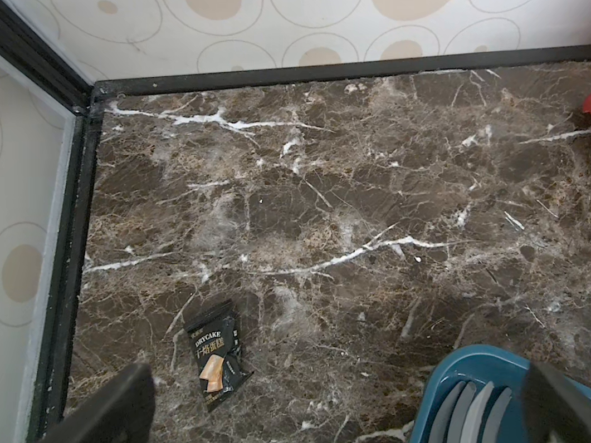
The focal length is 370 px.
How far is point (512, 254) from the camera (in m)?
0.408
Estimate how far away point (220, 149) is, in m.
0.444
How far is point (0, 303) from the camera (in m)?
0.377
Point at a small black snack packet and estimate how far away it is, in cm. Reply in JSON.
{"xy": [215, 329], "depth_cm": 35.9}
